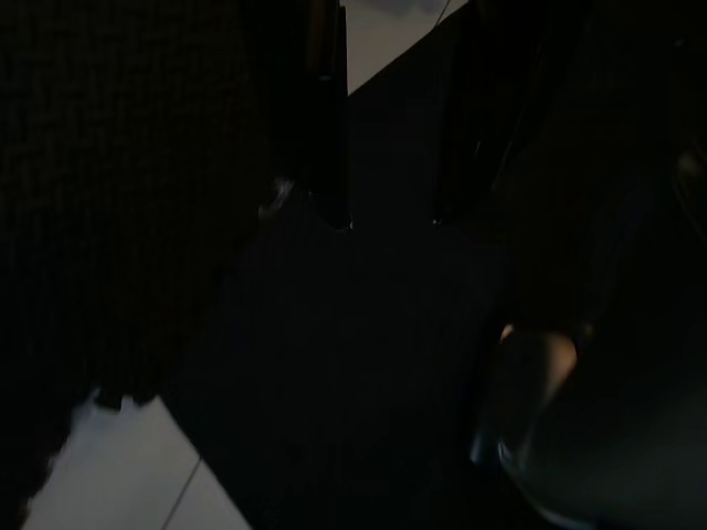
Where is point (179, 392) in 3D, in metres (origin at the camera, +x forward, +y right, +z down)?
(0.577, -0.231, 0.163)

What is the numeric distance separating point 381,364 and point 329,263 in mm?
158

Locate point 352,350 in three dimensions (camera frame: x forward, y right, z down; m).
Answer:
(0.567, -0.001, 0.104)

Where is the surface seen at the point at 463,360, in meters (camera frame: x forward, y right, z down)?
(0.560, 0.141, 0.116)

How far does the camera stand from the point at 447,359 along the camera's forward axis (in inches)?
22.13

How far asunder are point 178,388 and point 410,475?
31.9 cm

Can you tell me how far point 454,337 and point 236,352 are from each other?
29.1cm

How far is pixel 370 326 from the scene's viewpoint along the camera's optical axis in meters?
0.577

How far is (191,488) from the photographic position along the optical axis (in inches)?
21.60

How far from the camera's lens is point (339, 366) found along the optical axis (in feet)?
1.845

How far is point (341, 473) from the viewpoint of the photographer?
1.725 ft

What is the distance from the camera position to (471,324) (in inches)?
22.68

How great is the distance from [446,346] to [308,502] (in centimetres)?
25.7

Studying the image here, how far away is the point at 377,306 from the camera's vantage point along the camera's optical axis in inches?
23.27

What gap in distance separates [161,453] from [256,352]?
0.582 ft

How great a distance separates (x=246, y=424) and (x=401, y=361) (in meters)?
0.215

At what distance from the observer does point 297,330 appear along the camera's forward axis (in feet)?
1.914

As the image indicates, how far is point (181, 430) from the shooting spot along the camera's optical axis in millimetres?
568
